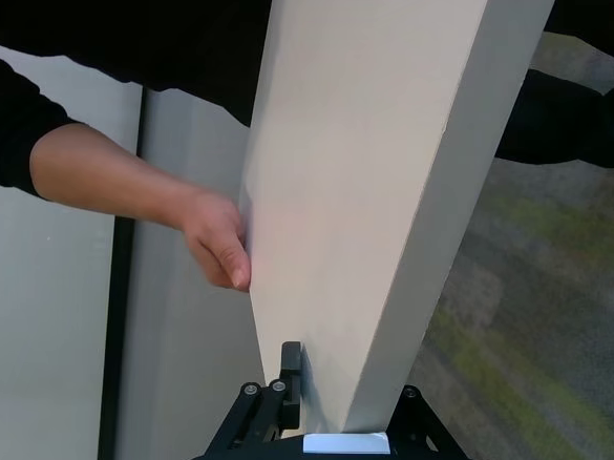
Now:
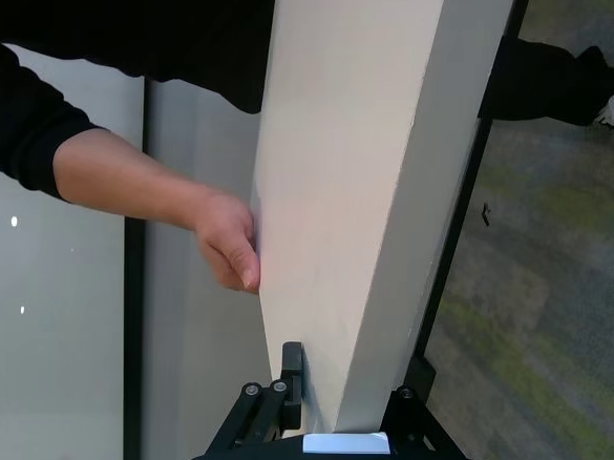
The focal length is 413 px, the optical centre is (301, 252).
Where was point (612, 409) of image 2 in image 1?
[550, 393]
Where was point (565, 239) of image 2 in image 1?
[519, 245]
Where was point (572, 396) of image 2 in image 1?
[518, 384]
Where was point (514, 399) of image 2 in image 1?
[470, 388]
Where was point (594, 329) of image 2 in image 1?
[539, 324]
